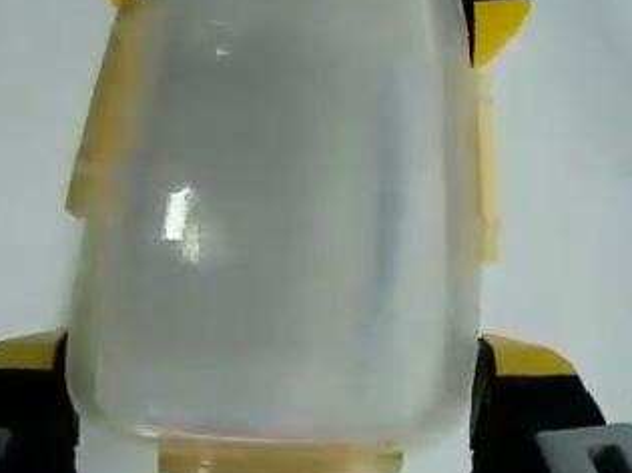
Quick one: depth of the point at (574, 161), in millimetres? 238 millimeters
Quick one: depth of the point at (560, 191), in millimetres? 229 millimeters
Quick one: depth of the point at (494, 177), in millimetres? 212 millimeters
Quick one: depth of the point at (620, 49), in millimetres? 288 millimeters
